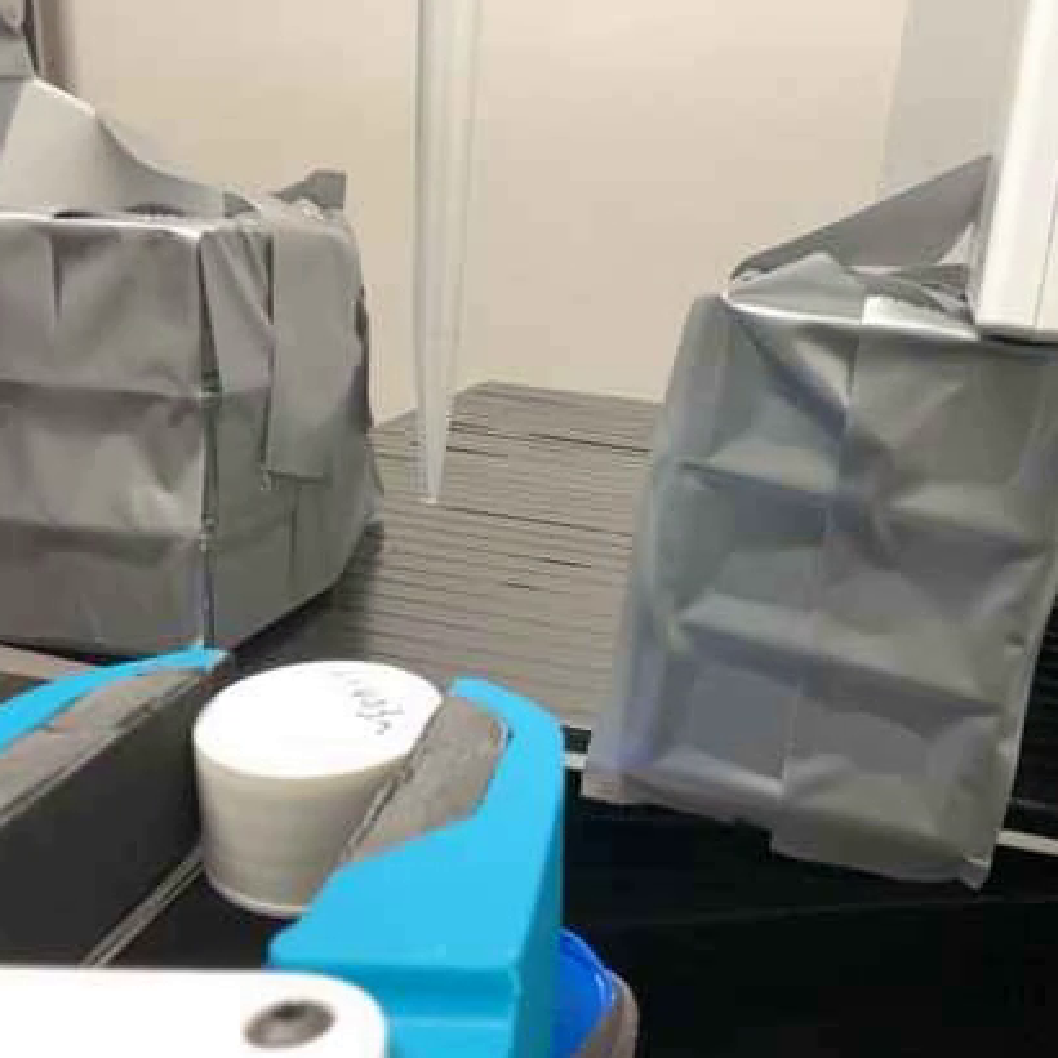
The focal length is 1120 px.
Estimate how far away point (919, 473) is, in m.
0.223
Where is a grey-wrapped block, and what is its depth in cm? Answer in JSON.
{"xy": [868, 483], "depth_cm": 22.6}
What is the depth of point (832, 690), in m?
0.244
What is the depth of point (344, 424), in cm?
34.8
